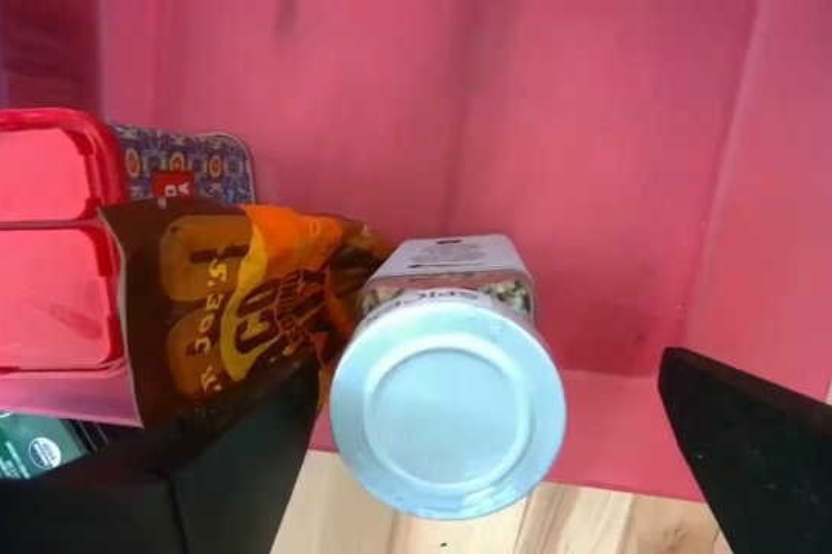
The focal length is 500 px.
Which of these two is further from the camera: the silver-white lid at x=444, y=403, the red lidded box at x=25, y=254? the red lidded box
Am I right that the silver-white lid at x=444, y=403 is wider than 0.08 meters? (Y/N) N
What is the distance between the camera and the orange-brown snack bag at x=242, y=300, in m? 0.109 meters
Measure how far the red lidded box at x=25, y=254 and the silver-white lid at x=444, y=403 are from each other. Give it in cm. 10.6 centimeters
